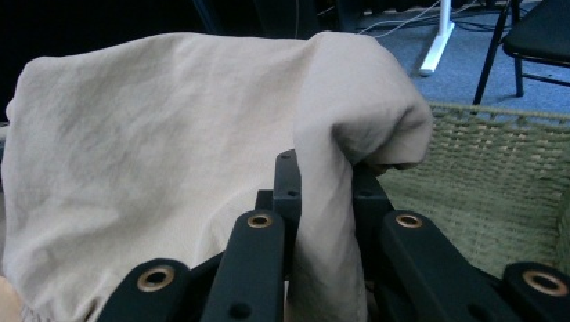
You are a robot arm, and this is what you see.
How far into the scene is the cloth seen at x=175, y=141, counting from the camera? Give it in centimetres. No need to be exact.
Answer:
~15 cm
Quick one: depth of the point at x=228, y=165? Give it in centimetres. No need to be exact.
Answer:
~15 cm
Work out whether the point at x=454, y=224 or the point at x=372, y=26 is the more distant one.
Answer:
the point at x=372, y=26
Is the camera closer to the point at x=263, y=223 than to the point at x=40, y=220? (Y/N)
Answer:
Y
